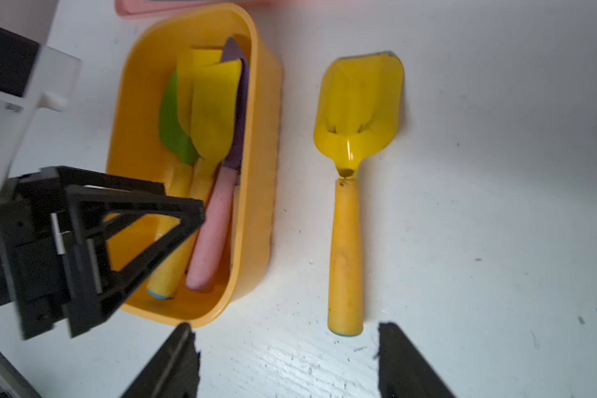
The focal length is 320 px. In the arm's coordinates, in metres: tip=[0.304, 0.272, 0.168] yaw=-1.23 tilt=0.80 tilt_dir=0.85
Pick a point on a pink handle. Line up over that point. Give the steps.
Pink handle: pixel (212, 233)
Going straight down, the gripper lands at: (385, 275)
Offset right in the picture ~ -0.138 m
Offset up in the picture ~ 0.027 m
Picture right, in the arm's axes = (cos(yaw), sin(yaw)) = (cos(-1.23), sin(-1.23)) = (0.334, -0.942)
Picture up, in the arm's axes = (-sin(yaw), cos(yaw)) = (0.942, 0.334)
Move = offset right * picture right + offset up * picture up = -0.138 * (0.334, -0.942) + 0.027 * (0.942, 0.334) = (-0.021, 0.139) m
Target = tip + move = (0.304, 0.272) + (-0.021, 0.139) = (0.283, 0.411) m
Distance to move = sqrt((-0.021)**2 + 0.139**2) = 0.141 m
Lined up already (within 0.02 m)? 0.141 >= 0.02, so no
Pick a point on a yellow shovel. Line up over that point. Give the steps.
Yellow shovel: pixel (364, 81)
Going straight down, the gripper lands at: (385, 275)
Offset right in the picture ~ -0.005 m
Offset up in the picture ~ 0.138 m
Picture right, in the arm's axes = (cos(yaw), sin(yaw)) = (cos(-1.23), sin(-1.23)) = (0.334, -0.942)
Picture up, in the arm's axes = (-sin(yaw), cos(yaw)) = (0.942, 0.334)
Move = offset right * picture right + offset up * picture up = -0.005 * (0.334, -0.942) + 0.138 * (0.942, 0.334) = (0.128, 0.051) m
Target = tip + move = (0.304, 0.272) + (0.128, 0.051) = (0.432, 0.323) m
Distance to move = sqrt(0.128**2 + 0.051**2) = 0.138 m
Lined up already (within 0.02 m)? 0.138 >= 0.02, so no
